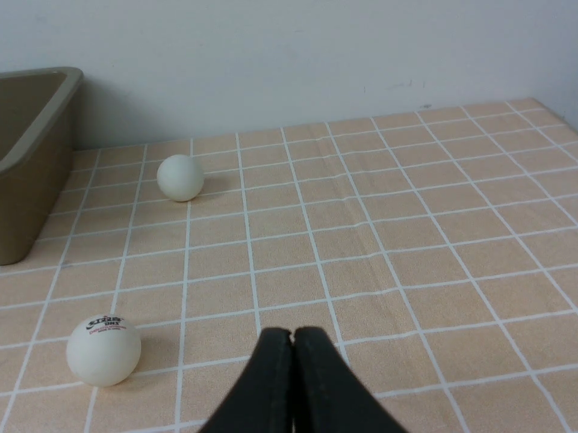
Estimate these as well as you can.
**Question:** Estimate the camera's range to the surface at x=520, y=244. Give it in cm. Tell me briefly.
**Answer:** 38.8cm.

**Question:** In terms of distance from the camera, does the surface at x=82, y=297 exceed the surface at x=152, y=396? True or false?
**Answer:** true

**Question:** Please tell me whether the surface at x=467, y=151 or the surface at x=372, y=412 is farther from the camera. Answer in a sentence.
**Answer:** It would be the surface at x=467, y=151.

